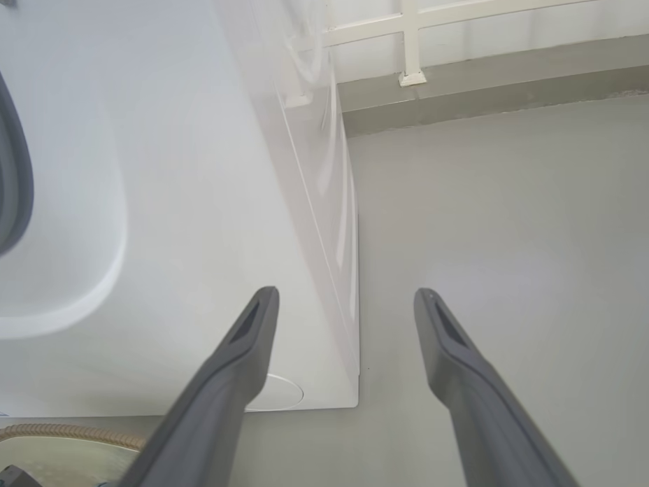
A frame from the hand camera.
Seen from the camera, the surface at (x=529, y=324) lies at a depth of 43.9 centimetres.
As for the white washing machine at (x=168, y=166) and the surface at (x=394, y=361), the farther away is the surface at (x=394, y=361).
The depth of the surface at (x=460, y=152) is 74.8 centimetres.
